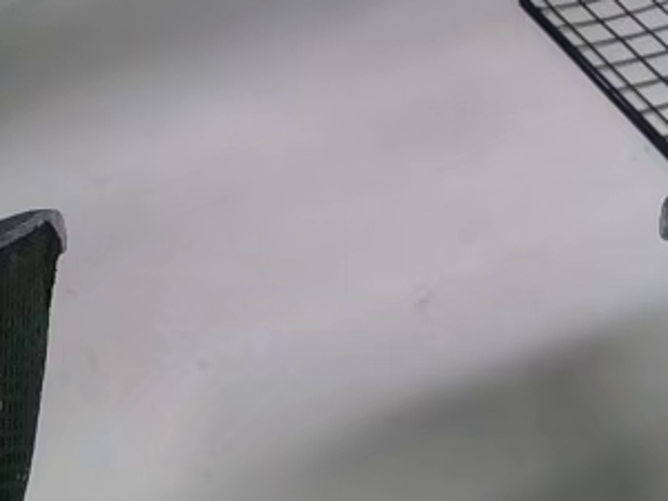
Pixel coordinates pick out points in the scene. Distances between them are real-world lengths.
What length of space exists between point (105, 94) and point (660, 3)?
20.0 cm

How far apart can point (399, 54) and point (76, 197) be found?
0.120 meters

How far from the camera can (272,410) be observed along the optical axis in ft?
0.700

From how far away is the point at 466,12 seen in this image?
31.9cm

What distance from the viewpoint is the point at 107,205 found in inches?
10.30

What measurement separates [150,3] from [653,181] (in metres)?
0.196

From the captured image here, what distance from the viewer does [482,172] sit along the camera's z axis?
0.263 metres

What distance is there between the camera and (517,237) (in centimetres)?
24.7

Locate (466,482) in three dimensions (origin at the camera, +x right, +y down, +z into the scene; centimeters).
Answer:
(2.9, 5.0, 19.7)

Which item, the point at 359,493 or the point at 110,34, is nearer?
the point at 359,493

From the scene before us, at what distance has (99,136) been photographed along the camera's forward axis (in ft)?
0.930

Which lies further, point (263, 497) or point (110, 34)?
point (110, 34)

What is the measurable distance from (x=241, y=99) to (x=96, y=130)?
49 millimetres

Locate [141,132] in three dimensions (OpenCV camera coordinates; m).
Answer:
(-0.063, -0.039, 0.284)

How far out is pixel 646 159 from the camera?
0.266 metres

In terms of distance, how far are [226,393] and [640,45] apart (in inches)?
7.39

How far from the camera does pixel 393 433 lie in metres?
0.207

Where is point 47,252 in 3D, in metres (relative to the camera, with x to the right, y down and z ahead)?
(-0.032, 0.000, 0.097)

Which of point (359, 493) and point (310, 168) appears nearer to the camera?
point (359, 493)

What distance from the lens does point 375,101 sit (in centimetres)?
28.7

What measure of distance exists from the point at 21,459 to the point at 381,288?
0.159 m
